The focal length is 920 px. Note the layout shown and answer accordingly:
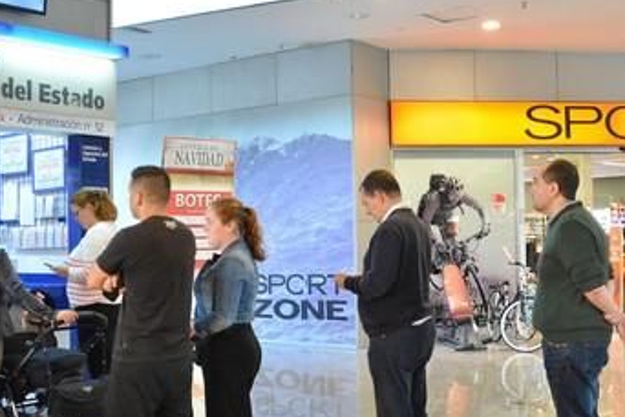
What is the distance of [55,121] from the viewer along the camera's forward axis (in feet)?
19.5

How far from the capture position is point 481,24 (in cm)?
1066

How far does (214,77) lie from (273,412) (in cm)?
671

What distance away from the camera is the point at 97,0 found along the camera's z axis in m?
6.36

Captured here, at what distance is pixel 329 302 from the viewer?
1149 centimetres

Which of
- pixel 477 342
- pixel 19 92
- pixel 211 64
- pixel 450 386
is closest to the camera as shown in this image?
pixel 19 92

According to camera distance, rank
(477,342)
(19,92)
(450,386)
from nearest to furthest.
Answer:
(19,92) < (450,386) < (477,342)

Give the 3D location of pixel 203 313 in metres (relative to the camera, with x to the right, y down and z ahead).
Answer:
(-0.48, 0.46, 4.04)

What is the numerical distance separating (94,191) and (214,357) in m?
1.79

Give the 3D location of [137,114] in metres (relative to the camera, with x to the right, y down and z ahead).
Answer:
(-2.58, -1.39, 13.66)

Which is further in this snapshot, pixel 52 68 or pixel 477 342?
pixel 477 342

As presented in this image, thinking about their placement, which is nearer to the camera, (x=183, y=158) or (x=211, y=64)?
(x=183, y=158)

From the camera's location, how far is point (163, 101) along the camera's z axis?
13.3 m

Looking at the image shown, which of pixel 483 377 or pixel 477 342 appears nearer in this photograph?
pixel 483 377

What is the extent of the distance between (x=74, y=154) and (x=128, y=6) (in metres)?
4.10

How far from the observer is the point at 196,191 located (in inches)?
244

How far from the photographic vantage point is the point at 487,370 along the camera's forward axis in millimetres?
8870

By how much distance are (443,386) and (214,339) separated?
424cm

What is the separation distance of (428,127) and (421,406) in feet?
25.7

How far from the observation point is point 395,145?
466 inches

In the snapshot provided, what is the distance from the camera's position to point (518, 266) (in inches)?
465

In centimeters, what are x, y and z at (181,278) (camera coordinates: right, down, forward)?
(-53, 28, 372)

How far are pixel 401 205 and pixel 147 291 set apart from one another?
1.27 m
